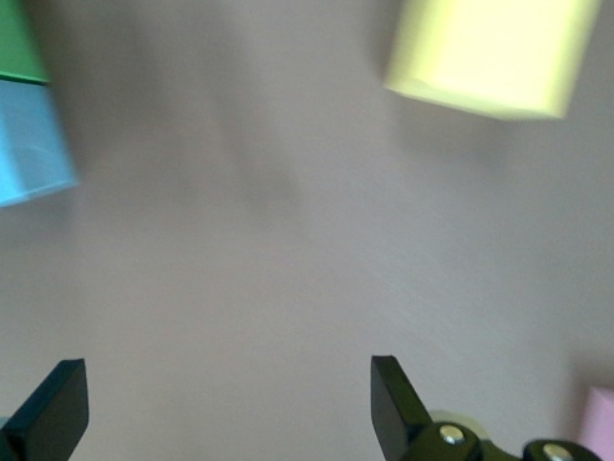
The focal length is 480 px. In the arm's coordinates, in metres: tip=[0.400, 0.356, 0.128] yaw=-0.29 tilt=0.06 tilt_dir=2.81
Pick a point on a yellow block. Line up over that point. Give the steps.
Yellow block: at (495, 34)
Where the gripper would land: (254, 263)
Gap right in the image ≈ 0.113 m
Gap up in the image ≈ 0.121 m
Image right, in the arm's axes = (cos(yaw), sin(yaw)) = (cos(-0.29), sin(-0.29)) = (0.958, -0.286)
Image up, in the arm's axes = (-sin(yaw), cos(yaw)) = (0.286, 0.958)
Move = gap right * image right + gap up * image up = 0.113 * (0.958, -0.286) + 0.121 * (0.286, 0.958) = (0.143, 0.084) m
Goal = tip + move = (0.400, 0.356) + (0.143, 0.084) = (0.543, 0.440) m
Length of the move = sqrt(0.143^2 + 0.084^2) = 0.166 m
Lined up already (within 0.02 m)? 0.166 >= 0.02, so no
